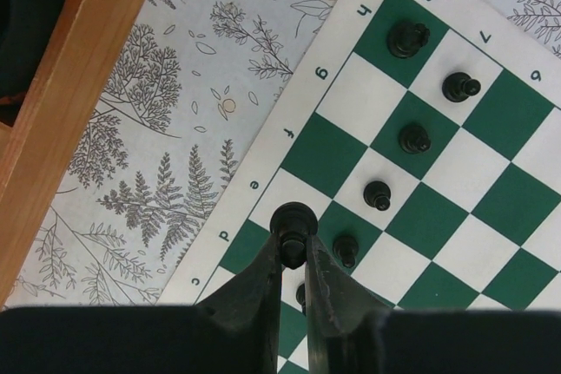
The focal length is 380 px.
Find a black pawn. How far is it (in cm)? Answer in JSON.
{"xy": [460, 87], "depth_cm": 19.2}
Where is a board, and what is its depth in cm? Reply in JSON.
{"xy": [517, 227], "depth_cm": 22.5}
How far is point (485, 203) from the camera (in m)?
0.221
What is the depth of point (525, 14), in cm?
19.4
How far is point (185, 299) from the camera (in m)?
0.243
